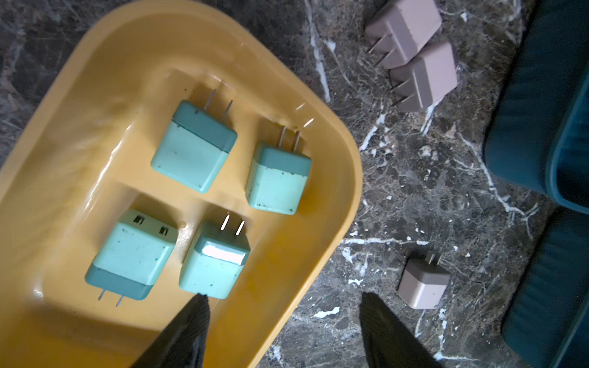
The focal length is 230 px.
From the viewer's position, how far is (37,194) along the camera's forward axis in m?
0.111

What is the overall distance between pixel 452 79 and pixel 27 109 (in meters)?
0.314

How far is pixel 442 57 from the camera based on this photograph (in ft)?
0.625

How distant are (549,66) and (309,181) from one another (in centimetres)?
24.8

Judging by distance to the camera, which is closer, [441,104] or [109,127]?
[109,127]

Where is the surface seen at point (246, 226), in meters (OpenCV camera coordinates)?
(-0.042, 0.035, 0.197)

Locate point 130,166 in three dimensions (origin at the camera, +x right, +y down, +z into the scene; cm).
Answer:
(-11.8, -1.2, 15.7)

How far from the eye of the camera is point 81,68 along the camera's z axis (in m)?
0.088

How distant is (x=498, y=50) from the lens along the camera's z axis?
242 mm

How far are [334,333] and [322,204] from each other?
0.574 ft

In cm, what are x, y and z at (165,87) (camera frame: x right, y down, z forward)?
(-9.1, -6.4, 15.2)

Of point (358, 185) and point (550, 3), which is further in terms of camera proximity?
point (550, 3)

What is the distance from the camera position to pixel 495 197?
298mm

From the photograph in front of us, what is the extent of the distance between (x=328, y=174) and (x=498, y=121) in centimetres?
21.6

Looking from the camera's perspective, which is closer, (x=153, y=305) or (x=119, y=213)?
(x=119, y=213)

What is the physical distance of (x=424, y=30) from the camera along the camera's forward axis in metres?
0.179

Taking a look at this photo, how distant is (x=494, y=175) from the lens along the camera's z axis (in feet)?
0.941

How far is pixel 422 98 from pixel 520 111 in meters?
0.120

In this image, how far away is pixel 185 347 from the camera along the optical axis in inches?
2.91

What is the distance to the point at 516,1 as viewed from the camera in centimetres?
23.4

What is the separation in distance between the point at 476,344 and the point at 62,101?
53.9 cm

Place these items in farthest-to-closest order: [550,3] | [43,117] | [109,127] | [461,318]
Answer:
1. [461,318]
2. [550,3]
3. [109,127]
4. [43,117]

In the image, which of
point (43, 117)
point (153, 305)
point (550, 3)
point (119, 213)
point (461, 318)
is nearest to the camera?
point (43, 117)
